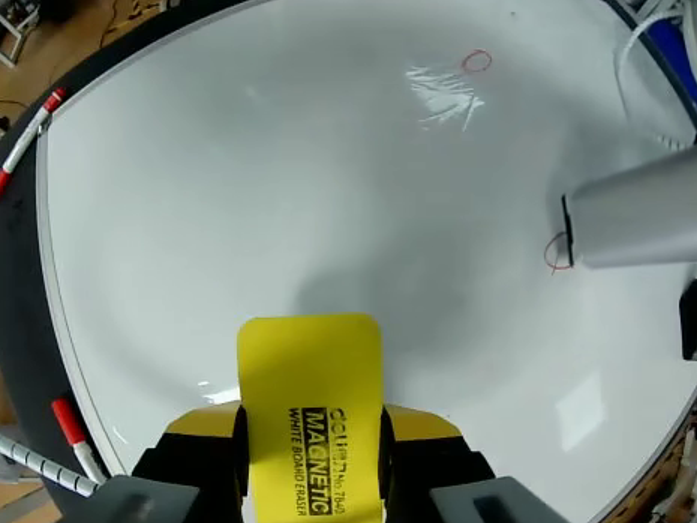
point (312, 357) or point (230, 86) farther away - point (230, 86)
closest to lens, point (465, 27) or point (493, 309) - point (493, 309)
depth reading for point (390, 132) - 189 mm
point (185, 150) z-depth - 181 mm
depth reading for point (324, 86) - 193 mm
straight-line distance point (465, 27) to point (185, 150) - 258 mm
